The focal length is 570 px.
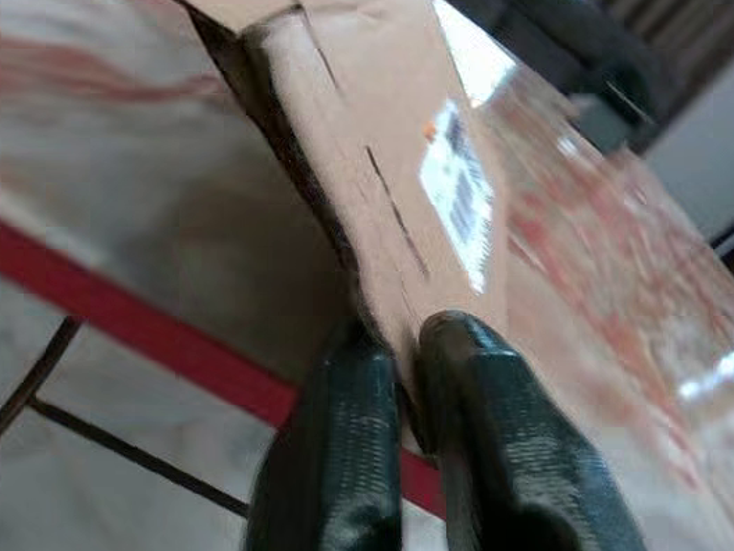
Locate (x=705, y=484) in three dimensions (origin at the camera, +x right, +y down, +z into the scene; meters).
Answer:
(0.141, 0.087, 0.234)

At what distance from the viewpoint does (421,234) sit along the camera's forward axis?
0.429 feet

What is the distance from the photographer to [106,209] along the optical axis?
139 mm

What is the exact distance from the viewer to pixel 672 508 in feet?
0.68

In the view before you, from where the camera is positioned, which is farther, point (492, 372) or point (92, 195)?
point (92, 195)

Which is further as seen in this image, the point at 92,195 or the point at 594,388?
the point at 594,388

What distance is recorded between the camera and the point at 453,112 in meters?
0.23

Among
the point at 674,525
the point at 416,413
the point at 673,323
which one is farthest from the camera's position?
the point at 673,323

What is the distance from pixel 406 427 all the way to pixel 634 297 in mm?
313

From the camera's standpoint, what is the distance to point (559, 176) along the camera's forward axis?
17.85 inches

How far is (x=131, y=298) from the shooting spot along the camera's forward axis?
12.6 centimetres

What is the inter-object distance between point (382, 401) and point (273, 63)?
0.05 metres

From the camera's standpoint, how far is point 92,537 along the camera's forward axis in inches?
31.11

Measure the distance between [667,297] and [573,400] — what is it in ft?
0.75

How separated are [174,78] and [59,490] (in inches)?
31.39

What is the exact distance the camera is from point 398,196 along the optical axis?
0.403 feet

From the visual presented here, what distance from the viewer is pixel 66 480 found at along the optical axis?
81.0 centimetres

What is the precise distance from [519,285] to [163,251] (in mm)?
170

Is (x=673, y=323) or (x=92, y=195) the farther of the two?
(x=673, y=323)

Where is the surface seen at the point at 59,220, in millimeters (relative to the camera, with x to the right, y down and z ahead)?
(-70, -12, 129)

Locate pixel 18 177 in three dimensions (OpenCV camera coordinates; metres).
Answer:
(-0.081, -0.023, 0.131)

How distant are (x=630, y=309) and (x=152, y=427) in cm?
78.8

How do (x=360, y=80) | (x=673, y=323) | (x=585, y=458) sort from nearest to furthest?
(x=585, y=458) → (x=360, y=80) → (x=673, y=323)
